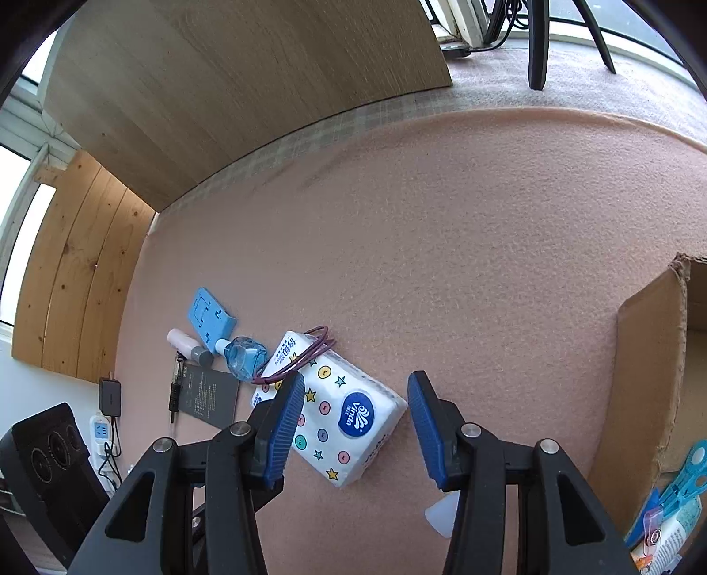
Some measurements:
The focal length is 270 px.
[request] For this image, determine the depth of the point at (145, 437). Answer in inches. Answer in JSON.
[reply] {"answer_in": 10.3}
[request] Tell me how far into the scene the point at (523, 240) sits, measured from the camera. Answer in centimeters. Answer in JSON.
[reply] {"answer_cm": 12.5}
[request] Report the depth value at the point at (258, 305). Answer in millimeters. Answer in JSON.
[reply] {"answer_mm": 203}
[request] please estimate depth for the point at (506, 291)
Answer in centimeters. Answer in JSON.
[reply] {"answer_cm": 12.4}
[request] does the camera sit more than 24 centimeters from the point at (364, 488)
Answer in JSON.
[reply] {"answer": false}
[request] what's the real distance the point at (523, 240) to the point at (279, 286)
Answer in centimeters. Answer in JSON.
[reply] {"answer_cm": 16.5}
